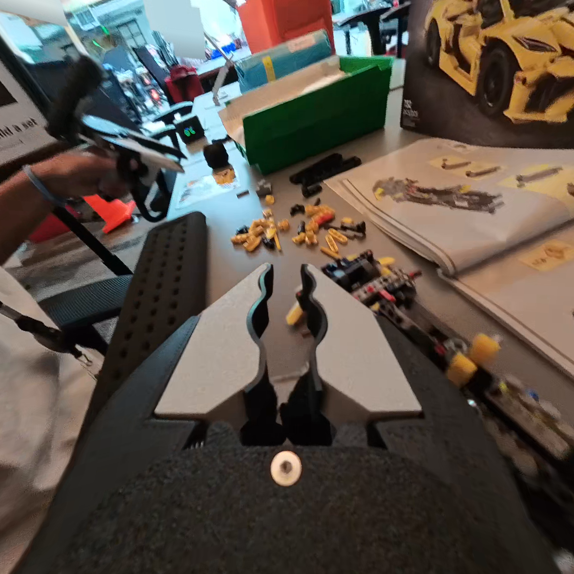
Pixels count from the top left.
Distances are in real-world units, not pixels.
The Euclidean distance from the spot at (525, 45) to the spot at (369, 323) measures 0.40 m.
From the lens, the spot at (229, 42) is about 3.34 m away.
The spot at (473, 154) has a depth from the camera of 0.35 m.
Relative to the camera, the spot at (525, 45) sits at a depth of 0.28 m.
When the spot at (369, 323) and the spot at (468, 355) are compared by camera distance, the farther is the spot at (468, 355).
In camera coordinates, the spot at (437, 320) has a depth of 0.20 m.
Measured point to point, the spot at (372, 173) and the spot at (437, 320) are 0.28 m apart.
